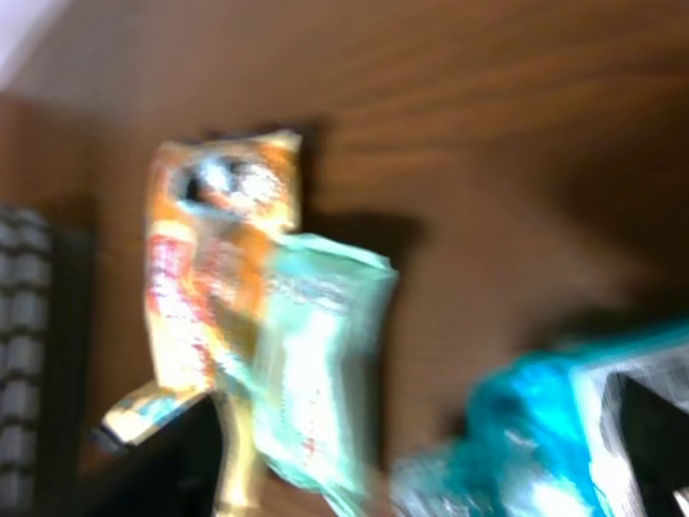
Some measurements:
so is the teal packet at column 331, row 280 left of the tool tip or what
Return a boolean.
true
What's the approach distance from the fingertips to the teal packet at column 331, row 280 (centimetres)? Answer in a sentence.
Moving straight along its axis, the tool tip reaches the level of the teal packet at column 331, row 280 after 10.0 cm.
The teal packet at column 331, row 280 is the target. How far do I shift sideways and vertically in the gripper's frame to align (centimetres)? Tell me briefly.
Go 3.2 cm left and 2.1 cm down.
